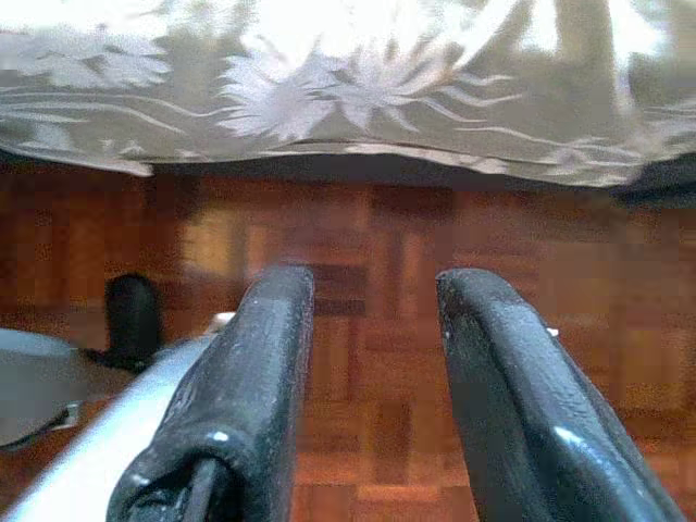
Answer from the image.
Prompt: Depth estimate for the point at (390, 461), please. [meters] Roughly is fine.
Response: It's 0.74 m away.

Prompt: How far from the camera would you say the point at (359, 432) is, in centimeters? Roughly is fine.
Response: Its depth is about 73 cm.

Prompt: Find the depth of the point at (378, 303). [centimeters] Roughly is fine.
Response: I'd say 72 cm.

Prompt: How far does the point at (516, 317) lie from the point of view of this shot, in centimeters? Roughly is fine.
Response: The depth is 7 cm.

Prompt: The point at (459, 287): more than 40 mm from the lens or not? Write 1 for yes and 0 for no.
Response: 1

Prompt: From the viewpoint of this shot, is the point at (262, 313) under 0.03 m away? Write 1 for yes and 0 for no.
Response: 0

